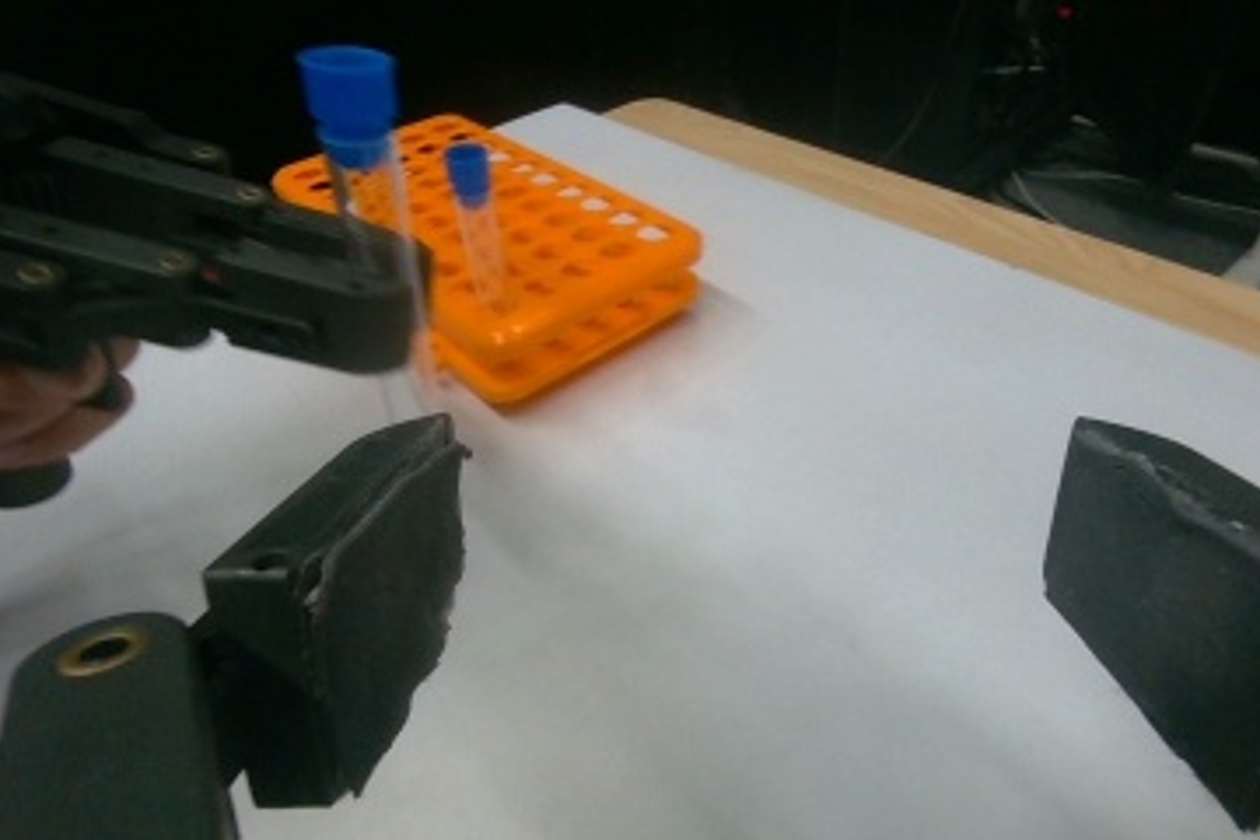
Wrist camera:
Q1. To end up at the orange plastic tray seen at <600, 253>, does the blue cap seen at <348, 75> have to move farther from the camera or closer to it?
A1. Farther.

Q2. Is the blue cap seen at <348, 75> more than 3 centimetres in width? Answer yes or no.
A2. No.

Q3. For the orange plastic tray seen at <600, 253>, the stationary target, which direction must the blue cap seen at <348, 75> be moved horizontally in the image?
A3. Right.

